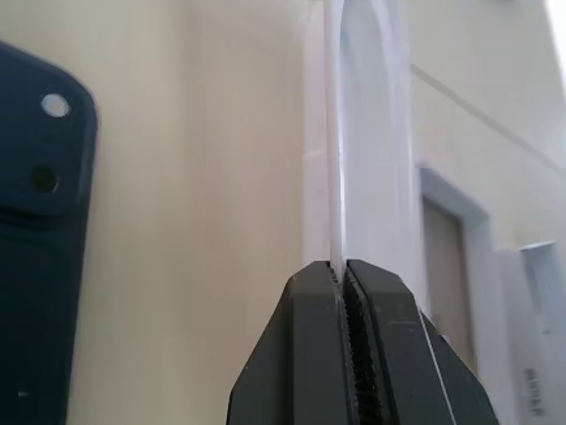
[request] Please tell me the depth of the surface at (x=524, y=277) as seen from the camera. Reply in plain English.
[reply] Close to 13.2 inches.
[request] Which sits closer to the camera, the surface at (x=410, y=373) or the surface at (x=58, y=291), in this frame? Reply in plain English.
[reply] The surface at (x=410, y=373) is in front.
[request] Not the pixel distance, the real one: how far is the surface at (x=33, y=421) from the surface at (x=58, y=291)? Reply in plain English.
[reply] Roughly 1.1 inches in a straight line.
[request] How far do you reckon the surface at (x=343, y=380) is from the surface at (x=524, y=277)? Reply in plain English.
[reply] Straight line: 12.4 inches.
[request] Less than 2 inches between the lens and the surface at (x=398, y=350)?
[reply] No
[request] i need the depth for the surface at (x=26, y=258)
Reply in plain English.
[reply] 4.7 inches.
